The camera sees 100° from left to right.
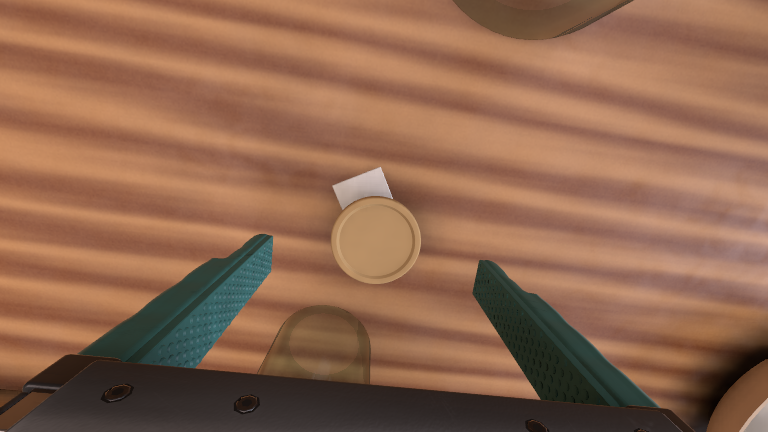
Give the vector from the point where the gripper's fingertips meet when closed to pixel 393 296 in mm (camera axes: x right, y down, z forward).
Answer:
(15, 53, 134)

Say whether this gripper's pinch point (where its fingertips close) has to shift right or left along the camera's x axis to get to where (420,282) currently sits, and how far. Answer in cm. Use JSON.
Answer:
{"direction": "right", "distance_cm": 4.3}

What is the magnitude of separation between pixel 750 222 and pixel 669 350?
157mm

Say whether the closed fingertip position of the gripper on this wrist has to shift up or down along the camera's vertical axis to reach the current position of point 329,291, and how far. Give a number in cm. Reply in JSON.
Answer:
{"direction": "down", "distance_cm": 4.7}

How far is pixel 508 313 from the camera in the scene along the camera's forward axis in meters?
0.159

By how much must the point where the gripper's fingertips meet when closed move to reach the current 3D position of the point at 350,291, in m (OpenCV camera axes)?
(-0.030, 0.047, 0.131)

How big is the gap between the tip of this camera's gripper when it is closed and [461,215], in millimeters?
146

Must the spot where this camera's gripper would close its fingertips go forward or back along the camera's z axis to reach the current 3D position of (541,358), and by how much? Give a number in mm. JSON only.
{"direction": "back", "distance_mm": 79}

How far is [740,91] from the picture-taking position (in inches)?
11.97

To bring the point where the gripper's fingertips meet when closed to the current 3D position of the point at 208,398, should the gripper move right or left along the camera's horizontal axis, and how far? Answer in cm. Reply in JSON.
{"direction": "left", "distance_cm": 2.9}

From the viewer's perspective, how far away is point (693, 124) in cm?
30.9

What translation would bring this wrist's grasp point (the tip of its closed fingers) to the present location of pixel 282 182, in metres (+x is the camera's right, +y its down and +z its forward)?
(-0.092, -0.063, 0.105)

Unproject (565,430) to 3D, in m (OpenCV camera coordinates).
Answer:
(0.038, 0.044, 0.067)

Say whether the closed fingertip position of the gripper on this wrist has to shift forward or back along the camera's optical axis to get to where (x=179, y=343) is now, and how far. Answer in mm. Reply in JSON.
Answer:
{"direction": "back", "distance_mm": 103}

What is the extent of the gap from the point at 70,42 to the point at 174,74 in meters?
0.088

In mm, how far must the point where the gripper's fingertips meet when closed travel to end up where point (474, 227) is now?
155

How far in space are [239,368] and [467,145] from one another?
334 millimetres

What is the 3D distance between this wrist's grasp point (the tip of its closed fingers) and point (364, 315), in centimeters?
15.7

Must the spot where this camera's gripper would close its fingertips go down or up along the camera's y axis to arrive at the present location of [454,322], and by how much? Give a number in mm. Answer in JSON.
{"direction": "down", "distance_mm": 83}

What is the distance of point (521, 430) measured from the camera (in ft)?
0.216
